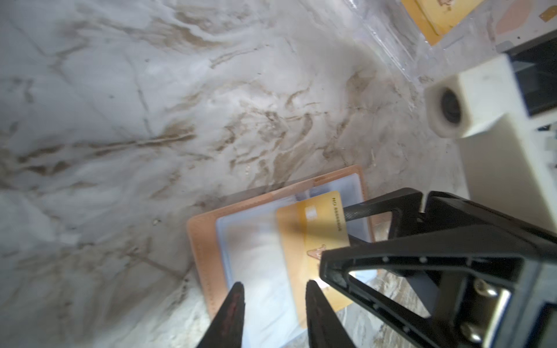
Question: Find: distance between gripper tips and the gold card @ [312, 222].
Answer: 2.5 in

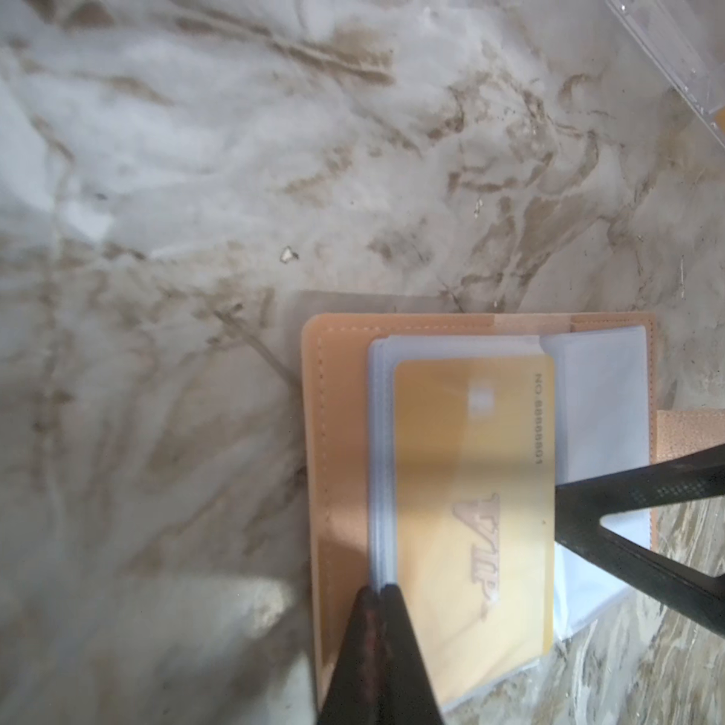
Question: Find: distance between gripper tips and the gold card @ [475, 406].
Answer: 2.1 in

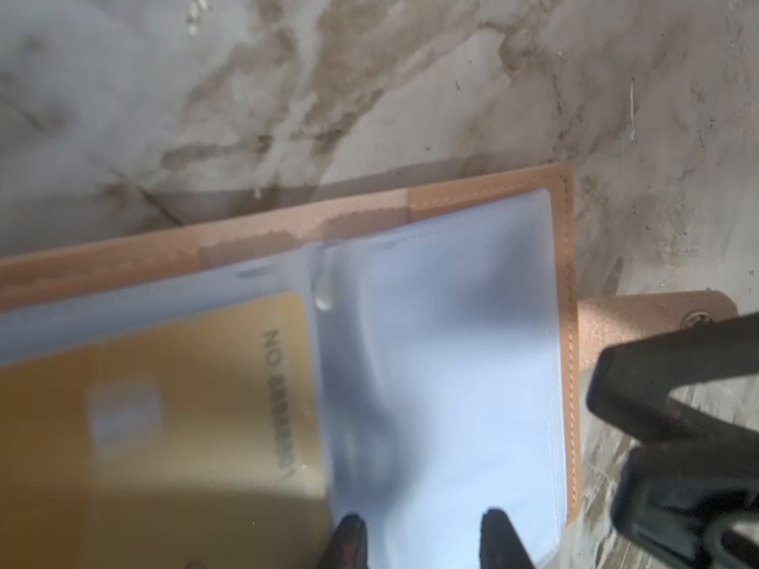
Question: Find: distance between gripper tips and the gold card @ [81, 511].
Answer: 2.2 in

